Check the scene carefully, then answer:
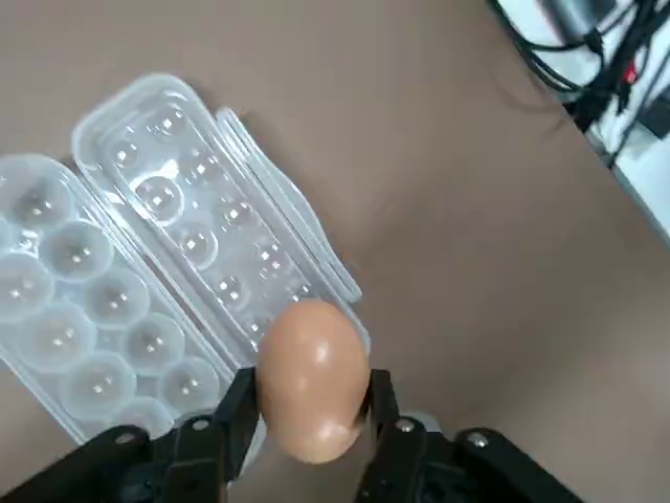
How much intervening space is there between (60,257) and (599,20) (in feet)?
1.69

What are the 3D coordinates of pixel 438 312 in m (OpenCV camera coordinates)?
(0.096, 0.053, 0.386)

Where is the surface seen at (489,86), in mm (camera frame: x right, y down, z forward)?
(140, -157, 370)

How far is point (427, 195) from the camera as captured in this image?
1.226 feet

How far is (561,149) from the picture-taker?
0.38 m

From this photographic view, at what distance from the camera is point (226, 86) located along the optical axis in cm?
34.3

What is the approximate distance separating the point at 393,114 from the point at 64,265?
30.3 cm

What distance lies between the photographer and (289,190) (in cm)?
32.8

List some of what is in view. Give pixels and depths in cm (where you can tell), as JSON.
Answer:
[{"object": "light-brown egg", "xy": [312, 372], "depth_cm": 13.6}, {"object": "open clear egg carton", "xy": [126, 304]}]

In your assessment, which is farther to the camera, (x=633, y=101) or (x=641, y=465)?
(x=641, y=465)

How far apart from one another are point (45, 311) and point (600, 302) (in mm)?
498

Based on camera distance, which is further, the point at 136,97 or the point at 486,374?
the point at 486,374

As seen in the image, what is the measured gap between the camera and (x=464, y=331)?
15.40 inches

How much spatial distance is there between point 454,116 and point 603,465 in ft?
1.29

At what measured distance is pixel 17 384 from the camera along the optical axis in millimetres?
346

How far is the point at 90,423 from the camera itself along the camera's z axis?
306 mm

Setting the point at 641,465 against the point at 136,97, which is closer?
the point at 136,97

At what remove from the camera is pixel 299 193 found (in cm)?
32.6
